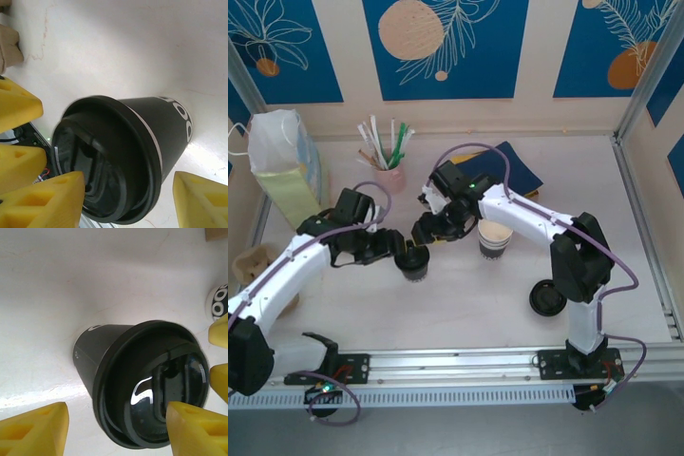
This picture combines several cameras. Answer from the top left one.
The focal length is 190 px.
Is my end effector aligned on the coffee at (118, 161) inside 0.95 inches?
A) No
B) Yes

B) Yes

